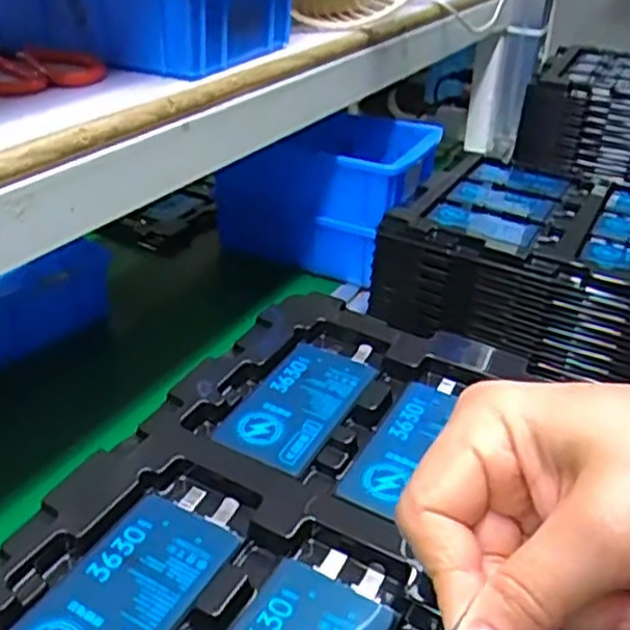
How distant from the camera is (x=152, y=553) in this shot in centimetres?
25.4

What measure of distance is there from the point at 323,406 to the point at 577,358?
287 mm

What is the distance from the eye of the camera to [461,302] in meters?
0.562

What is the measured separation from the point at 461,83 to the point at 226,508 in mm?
801

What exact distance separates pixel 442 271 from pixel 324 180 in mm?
148

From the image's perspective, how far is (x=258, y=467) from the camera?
0.951 ft

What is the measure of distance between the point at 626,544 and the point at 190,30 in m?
0.348

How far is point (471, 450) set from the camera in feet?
0.716

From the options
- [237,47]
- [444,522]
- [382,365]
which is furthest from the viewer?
[237,47]

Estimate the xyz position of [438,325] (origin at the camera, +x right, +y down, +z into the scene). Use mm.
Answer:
(98, 8, 582)

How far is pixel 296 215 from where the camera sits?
66.8cm

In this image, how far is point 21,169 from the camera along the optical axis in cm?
32.2

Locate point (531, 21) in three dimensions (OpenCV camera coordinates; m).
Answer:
(0.263, -0.356, 0.891)

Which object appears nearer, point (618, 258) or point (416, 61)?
point (618, 258)

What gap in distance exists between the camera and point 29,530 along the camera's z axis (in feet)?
0.854

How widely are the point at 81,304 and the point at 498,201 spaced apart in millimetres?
358

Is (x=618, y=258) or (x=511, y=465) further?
(x=618, y=258)

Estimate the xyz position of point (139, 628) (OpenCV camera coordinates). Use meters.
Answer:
(-0.056, 0.100, 0.229)

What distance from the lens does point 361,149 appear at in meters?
0.711

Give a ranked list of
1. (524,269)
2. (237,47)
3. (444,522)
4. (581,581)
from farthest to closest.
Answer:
(524,269) > (237,47) > (444,522) > (581,581)

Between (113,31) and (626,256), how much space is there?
39.0 cm

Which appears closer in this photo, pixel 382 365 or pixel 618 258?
pixel 382 365

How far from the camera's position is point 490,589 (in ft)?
0.672
